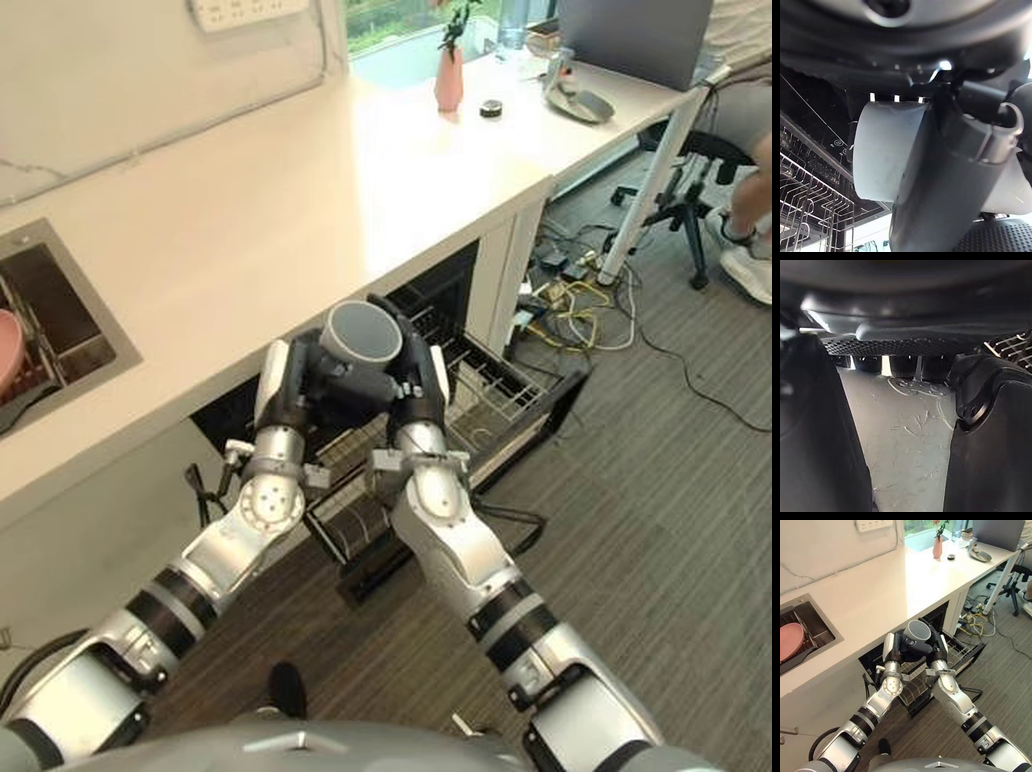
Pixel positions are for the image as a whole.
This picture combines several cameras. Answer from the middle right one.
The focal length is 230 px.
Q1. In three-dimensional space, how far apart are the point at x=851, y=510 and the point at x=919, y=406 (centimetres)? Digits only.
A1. 4.2

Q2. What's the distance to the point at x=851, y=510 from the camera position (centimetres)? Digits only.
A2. 6.5

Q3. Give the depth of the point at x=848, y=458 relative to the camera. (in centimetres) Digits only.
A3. 6.4

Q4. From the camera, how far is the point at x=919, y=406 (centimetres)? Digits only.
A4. 8.8

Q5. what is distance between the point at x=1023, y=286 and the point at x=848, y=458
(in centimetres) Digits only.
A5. 6.0

